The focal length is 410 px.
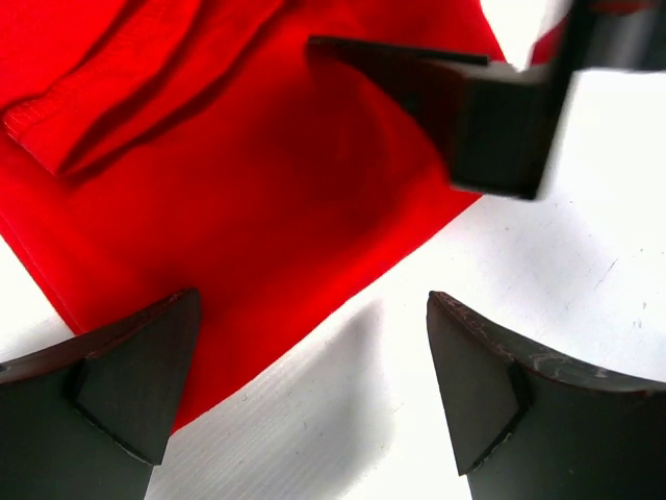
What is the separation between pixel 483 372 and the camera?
0.095 m

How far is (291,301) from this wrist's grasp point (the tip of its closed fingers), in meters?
0.020

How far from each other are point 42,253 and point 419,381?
170mm

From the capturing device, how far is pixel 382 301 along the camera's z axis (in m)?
0.195

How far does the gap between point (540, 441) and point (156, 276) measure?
12.8 centimetres

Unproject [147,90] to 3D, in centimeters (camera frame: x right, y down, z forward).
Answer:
(-6.3, -5.8, 14.4)

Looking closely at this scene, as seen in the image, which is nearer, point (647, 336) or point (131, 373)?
point (131, 373)

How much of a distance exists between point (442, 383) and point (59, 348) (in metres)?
0.105

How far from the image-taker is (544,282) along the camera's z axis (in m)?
0.253

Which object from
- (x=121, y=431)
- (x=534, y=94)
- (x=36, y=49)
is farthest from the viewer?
(x=36, y=49)

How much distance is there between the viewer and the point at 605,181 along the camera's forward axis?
0.288m

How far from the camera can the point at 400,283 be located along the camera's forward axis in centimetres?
20.0

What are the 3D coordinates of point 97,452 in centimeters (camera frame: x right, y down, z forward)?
(-4.9, 4.2, 8.6)

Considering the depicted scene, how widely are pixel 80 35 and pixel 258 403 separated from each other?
0.147 m

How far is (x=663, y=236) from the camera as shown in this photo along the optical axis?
325mm

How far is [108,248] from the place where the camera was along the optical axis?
0.141m

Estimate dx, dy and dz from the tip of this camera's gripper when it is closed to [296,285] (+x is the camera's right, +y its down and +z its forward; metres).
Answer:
(-0.007, -0.004, 0.019)

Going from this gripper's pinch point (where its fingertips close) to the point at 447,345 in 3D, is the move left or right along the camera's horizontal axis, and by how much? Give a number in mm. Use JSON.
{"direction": "right", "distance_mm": 42}

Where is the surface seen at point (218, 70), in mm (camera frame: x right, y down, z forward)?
(-41, -70, 156)

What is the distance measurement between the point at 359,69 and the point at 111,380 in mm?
119

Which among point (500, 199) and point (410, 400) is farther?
point (500, 199)

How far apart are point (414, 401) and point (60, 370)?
6.53 inches

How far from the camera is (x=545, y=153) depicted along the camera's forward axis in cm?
7.2

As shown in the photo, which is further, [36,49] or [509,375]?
[36,49]

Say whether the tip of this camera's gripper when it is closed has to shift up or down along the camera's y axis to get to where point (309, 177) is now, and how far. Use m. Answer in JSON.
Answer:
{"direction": "up", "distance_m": 0.049}

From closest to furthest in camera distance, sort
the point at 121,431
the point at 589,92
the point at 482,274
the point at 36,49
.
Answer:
the point at 121,431 < the point at 36,49 < the point at 482,274 < the point at 589,92

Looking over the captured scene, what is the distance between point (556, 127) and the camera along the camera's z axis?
0.227 ft
